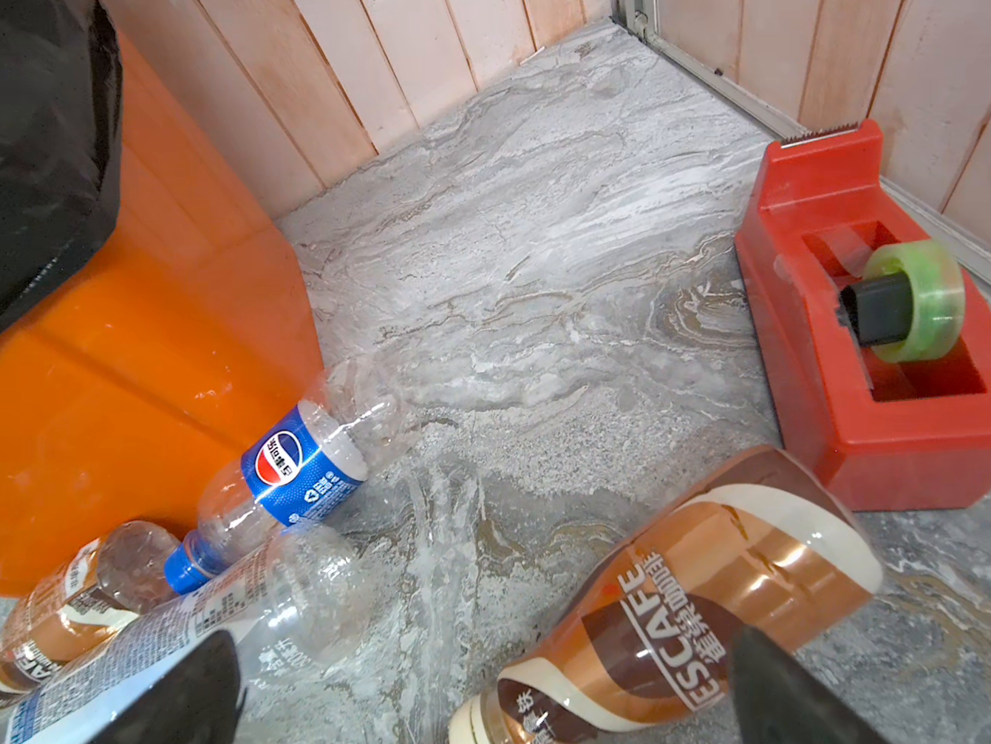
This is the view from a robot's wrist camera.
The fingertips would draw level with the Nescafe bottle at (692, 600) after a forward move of 51 millimetres.
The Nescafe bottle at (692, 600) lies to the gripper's right.
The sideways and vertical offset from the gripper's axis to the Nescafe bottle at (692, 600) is 71 millimetres right and 47 millimetres down.
